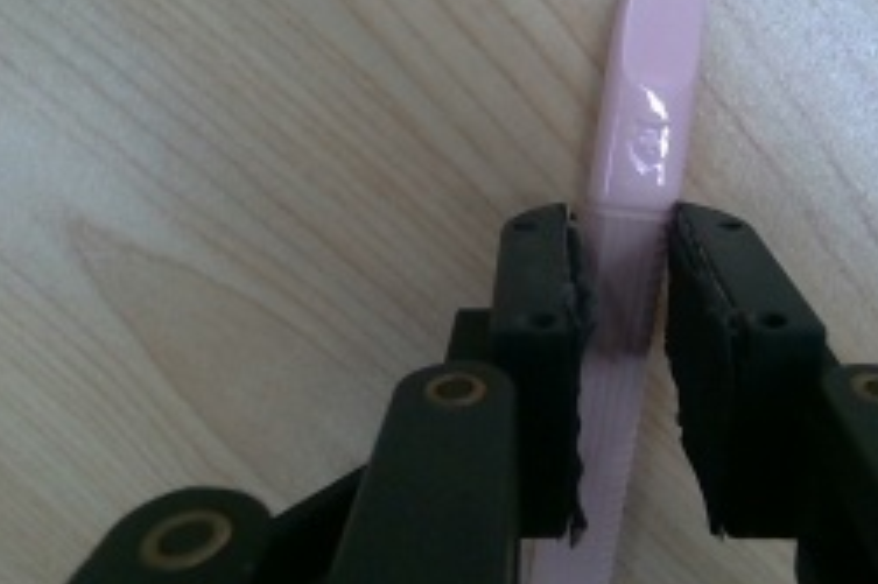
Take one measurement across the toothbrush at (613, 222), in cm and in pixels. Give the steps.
Actual span ≈ 1.0 cm
Opposite edges: (581, 217), (664, 231)
Apparent span = √((664 − 581)² + (231 − 217)²) = 84 px
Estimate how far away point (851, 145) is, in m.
0.110
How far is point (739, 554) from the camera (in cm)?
12.6
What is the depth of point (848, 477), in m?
0.063
